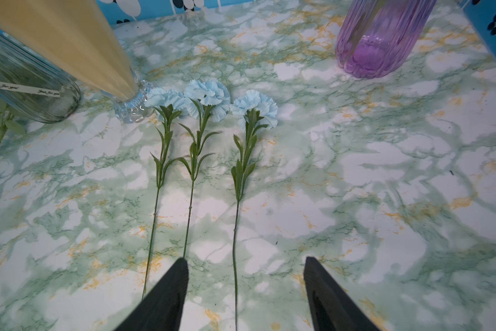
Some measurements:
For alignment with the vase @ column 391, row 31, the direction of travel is right.
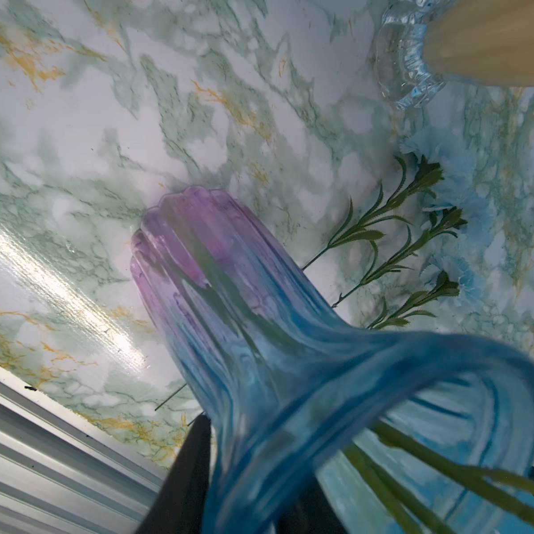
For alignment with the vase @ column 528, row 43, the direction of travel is right.
